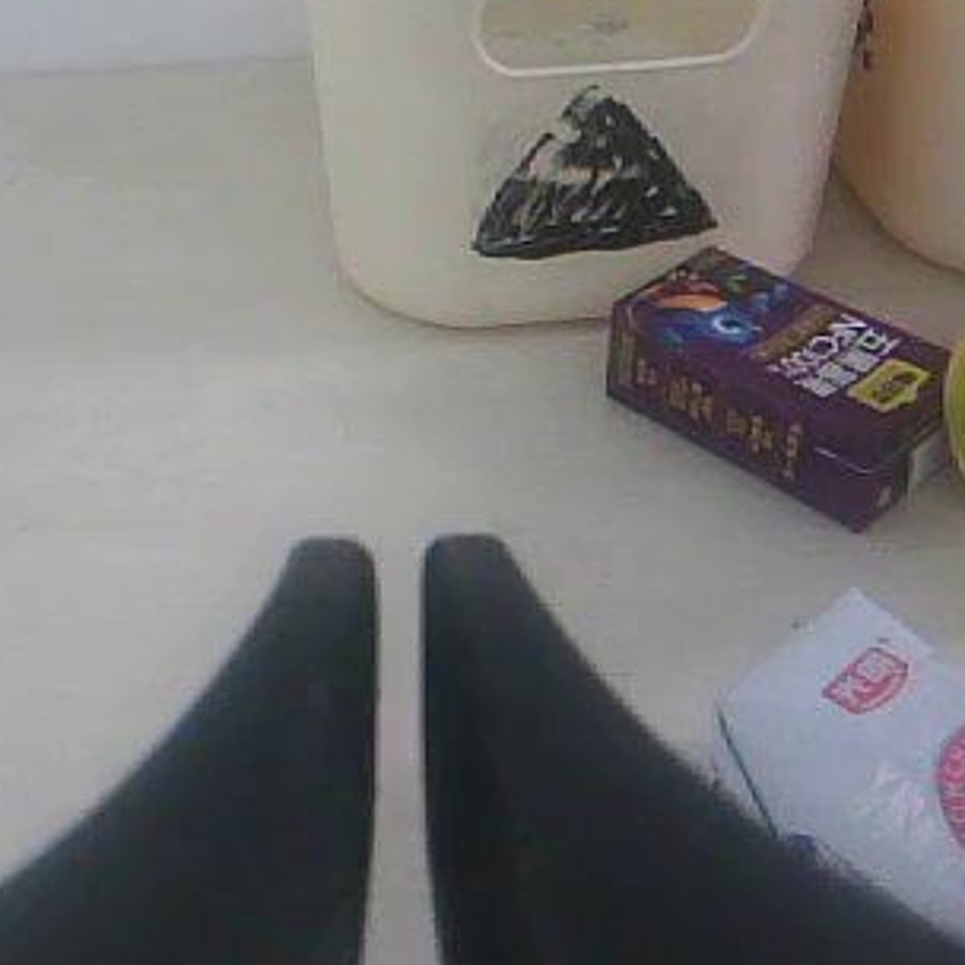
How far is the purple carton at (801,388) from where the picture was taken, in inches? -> 15.7
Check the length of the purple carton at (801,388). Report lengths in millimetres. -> 93
